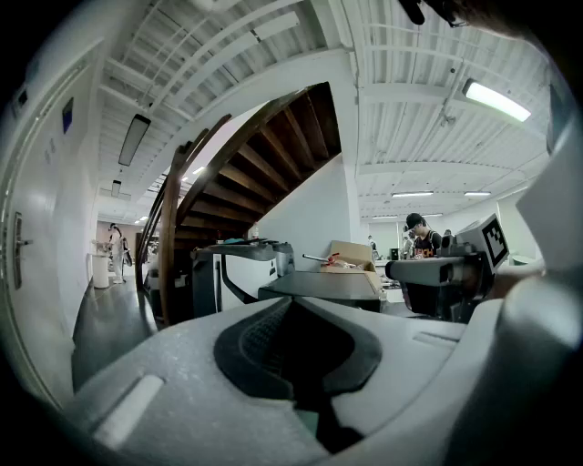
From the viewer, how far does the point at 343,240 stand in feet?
6.616

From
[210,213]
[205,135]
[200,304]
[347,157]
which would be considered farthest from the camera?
[347,157]

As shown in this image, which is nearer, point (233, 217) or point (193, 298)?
point (193, 298)

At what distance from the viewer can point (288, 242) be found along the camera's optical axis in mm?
2268

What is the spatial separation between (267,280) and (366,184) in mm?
3674

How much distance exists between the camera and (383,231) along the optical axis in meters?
5.106

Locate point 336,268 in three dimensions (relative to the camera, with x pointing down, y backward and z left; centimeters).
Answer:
(37.5, -127.0, -44.1)

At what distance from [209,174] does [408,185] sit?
4586mm

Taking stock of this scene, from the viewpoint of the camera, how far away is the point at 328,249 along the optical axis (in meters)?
2.071

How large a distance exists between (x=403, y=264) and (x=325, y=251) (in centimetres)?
201.1

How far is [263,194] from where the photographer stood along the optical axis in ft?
6.498

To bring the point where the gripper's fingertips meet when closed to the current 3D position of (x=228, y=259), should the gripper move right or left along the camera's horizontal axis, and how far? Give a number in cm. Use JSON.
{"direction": "left", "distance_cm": 47.4}

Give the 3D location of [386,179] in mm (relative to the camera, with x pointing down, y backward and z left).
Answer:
(-1306, -3002, -2454)

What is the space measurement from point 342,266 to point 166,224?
2.043m

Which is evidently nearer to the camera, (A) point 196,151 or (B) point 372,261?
(A) point 196,151

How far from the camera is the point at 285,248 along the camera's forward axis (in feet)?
5.872

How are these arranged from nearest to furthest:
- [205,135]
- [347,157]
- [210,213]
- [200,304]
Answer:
[200,304]
[205,135]
[210,213]
[347,157]

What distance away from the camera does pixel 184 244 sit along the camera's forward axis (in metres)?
1.764

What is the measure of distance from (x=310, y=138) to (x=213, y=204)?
1557 millimetres

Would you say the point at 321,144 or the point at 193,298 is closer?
the point at 193,298

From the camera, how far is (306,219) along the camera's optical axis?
87.00 inches

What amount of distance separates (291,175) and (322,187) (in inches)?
21.96

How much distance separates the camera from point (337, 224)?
6.775ft

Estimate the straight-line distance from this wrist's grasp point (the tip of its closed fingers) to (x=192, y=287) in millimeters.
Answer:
1329

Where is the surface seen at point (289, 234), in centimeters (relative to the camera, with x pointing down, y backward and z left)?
(6.6, -227.8, 3.1)

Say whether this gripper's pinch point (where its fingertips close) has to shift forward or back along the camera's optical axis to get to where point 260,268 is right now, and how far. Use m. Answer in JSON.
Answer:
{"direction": "forward", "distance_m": 0.887}

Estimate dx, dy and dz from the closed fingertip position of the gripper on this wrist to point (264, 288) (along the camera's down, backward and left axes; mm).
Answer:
(265, -595, 151)
